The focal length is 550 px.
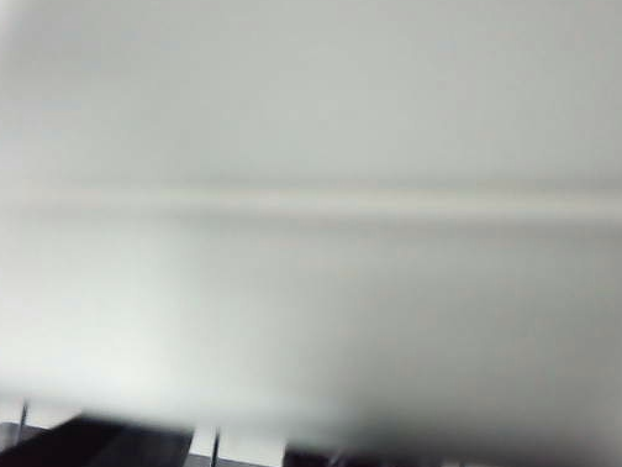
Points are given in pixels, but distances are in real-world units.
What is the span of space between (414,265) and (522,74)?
7.0cm

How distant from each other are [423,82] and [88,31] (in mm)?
130

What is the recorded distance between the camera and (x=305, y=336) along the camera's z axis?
169 millimetres

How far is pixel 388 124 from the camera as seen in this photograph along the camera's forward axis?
0.183 metres

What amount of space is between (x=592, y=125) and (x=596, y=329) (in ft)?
0.205

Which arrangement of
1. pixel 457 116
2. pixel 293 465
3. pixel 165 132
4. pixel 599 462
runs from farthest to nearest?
1. pixel 165 132
2. pixel 457 116
3. pixel 293 465
4. pixel 599 462

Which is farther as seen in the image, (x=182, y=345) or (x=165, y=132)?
(x=165, y=132)

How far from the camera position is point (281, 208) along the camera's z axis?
0.184 m

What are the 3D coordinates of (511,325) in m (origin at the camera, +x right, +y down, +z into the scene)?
(0.056, 0.026, 0.152)

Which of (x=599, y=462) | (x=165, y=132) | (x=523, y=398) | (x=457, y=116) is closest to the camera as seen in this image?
(x=599, y=462)

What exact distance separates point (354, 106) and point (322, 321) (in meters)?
0.072

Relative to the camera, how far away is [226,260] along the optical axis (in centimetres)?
18.4

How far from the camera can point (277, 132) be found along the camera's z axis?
192mm

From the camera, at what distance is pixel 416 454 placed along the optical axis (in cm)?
14.9

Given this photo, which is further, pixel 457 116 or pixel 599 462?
pixel 457 116

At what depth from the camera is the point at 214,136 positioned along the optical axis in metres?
0.198

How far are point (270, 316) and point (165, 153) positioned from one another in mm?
72

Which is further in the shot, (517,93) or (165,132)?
(165,132)

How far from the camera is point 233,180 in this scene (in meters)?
0.192

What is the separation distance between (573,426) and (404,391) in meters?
0.067

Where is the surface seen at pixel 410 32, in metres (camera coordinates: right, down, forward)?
(0.033, -0.067, 0.188)

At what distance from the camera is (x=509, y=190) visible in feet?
0.546

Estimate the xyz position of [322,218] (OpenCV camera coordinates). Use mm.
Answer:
(4, -5, 180)
